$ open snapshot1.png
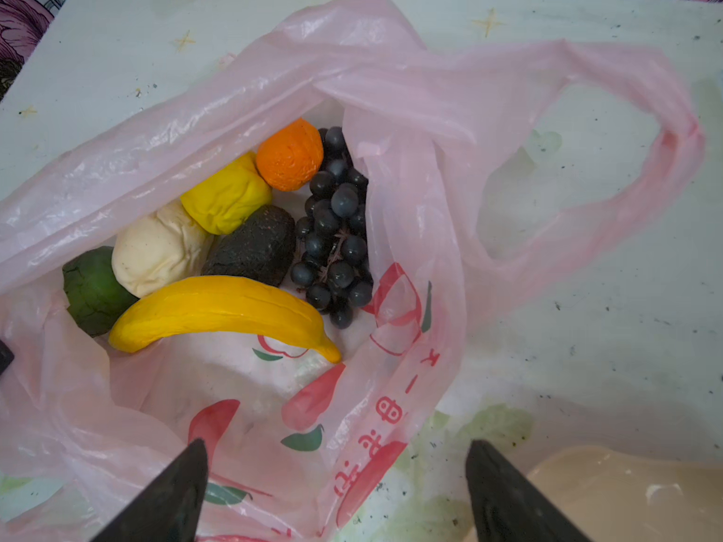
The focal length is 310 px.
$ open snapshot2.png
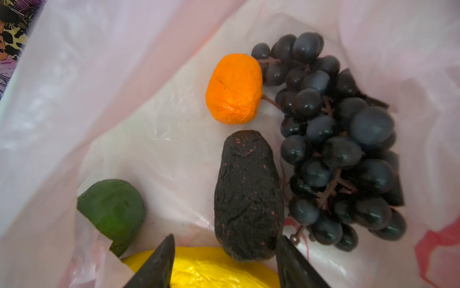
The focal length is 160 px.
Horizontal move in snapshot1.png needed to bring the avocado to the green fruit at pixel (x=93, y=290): left.
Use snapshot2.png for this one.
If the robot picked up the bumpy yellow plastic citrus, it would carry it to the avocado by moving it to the left in the frame.
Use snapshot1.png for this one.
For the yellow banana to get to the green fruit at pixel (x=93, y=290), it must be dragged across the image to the left.
